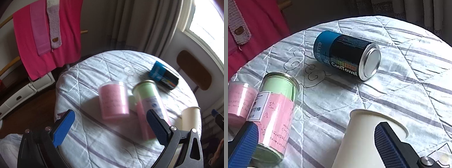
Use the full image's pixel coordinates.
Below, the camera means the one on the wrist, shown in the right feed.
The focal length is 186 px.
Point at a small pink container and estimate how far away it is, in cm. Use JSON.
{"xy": [237, 100], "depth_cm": 30.2}
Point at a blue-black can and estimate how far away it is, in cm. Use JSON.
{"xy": [346, 55], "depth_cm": 28.8}
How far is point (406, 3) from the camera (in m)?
0.751
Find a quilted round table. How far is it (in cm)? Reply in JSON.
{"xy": [423, 87], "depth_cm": 24.6}
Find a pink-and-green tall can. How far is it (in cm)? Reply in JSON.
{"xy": [275, 116], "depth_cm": 24.2}
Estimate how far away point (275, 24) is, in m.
1.074
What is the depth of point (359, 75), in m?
0.280
